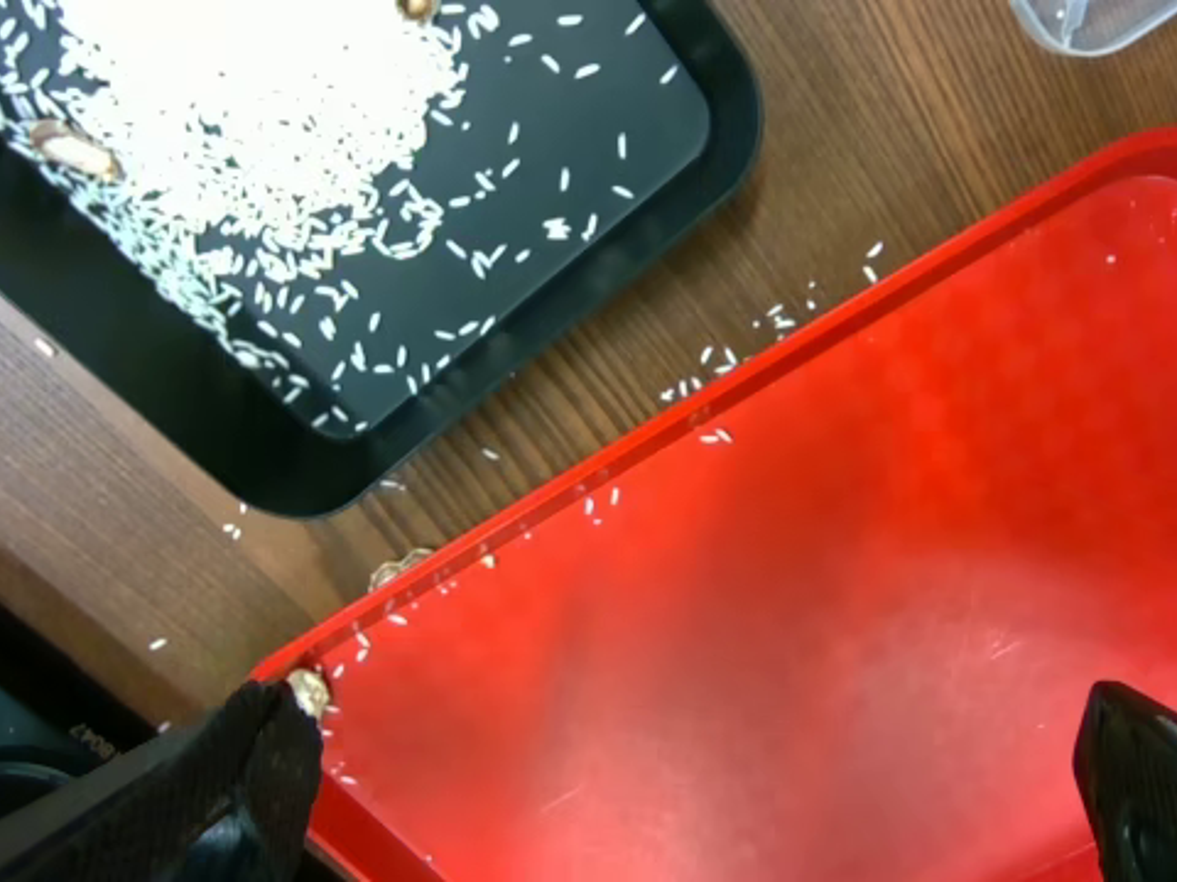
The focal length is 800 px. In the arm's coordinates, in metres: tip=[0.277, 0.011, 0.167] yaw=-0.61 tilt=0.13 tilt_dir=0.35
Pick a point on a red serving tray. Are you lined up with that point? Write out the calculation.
Red serving tray: pixel (1036, 498)
Where the gripper would land: (653, 359)
Offset right in the image ≈ 0.139 m
Offset up in the image ≈ -0.052 m
Image right, in the arm's axes = (cos(yaw), sin(yaw)) = (cos(-0.61), sin(-0.61)) = (0.820, -0.573)
Image up, in the arm's axes = (-sin(yaw), cos(yaw)) = (0.573, 0.820)
Move = offset right · image right + offset up · image up = 0.139 · (0.820, -0.573) + (-0.052) · (0.573, 0.820) = (0.084, -0.122) m
New position = tip + move = (0.277, 0.011) + (0.084, -0.122) = (0.361, -0.111) m
Distance to move = √(0.084² + (-0.122)²) = 0.148 m
Lined up (within 0.02 m)? 0.148 ≥ 0.02, so no
